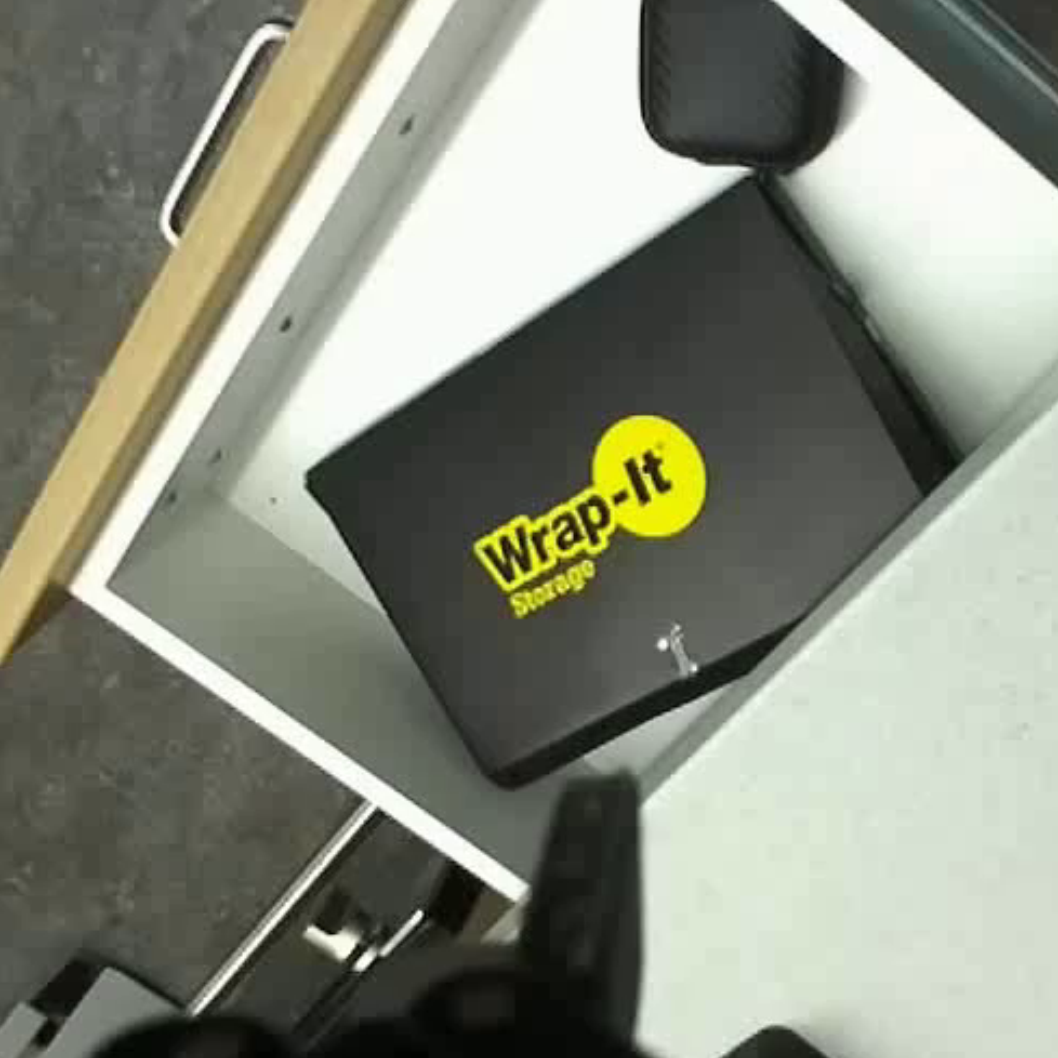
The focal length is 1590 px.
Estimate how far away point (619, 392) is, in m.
0.643
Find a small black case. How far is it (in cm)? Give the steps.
Pixel: (741, 55)
Edge pixels: (641, 7), (812, 157)
Apparent size = √((812 − 641)² + (157 − 7)²) = 227 px
Real size ≈ 8.1 cm
Distance from the camera = focal length × real size / apparent size = 1590 × 8.1 / 227 = 56.7 cm
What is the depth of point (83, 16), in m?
1.359
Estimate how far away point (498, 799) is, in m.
0.721
